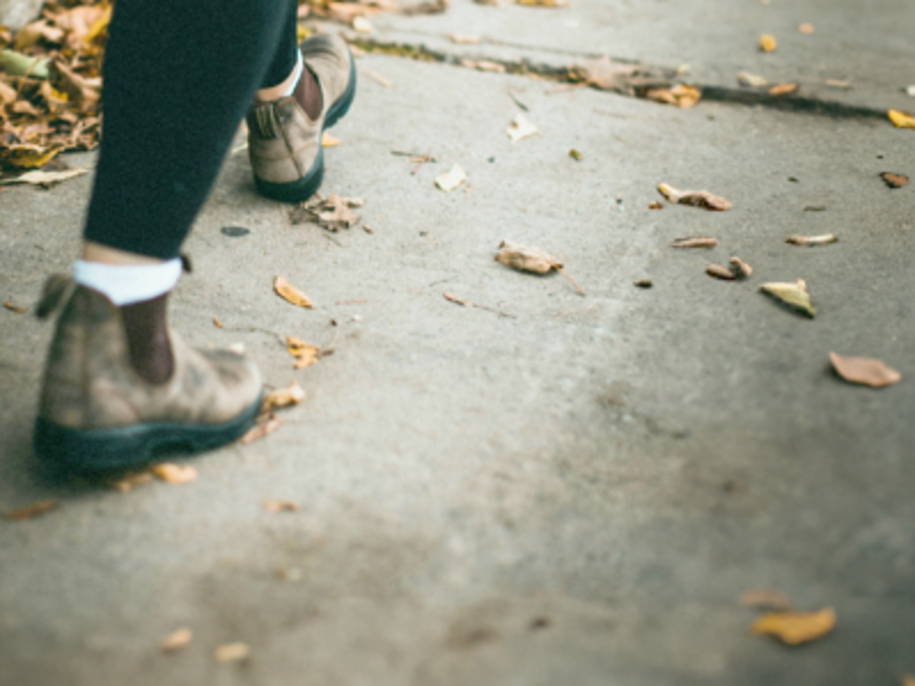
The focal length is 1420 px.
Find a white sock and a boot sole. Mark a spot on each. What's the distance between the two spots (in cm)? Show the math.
White sock: pixel (129, 281), depth ≈ 148.8 cm
Boot sole: pixel (134, 441), depth ≈ 156.2 cm
Gap in the image plane ≈ 18.1 cm
Depth gap = 156.2 - 148.8 = 7.4 cm
Straight-line distance = sqrt(gap in the image plane^2 + depth gap^2) = sqrt(18.1^2 + 7.4^2) = 19.6 cm
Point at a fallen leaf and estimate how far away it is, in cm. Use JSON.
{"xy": [794, 625], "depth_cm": 141.3}
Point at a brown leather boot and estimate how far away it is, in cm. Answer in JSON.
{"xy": [127, 402], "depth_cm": 154.4}
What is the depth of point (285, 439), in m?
1.65
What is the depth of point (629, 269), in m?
1.99
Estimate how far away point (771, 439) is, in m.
1.66
